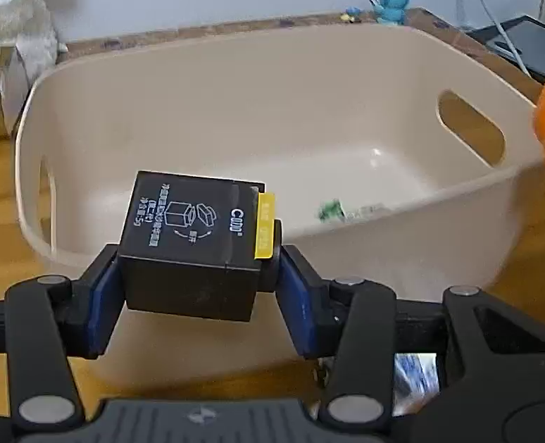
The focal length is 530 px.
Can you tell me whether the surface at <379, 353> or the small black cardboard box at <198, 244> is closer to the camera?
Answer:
The surface at <379, 353>.
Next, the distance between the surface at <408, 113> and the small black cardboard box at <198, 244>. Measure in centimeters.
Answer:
About 33.0 centimeters.
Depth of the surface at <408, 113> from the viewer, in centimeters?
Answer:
About 42.3 centimeters.
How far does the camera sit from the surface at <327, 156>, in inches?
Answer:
About 17.6 inches.
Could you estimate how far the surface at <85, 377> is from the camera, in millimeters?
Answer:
About 282 millimeters.
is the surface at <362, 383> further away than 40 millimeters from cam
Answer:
Yes.
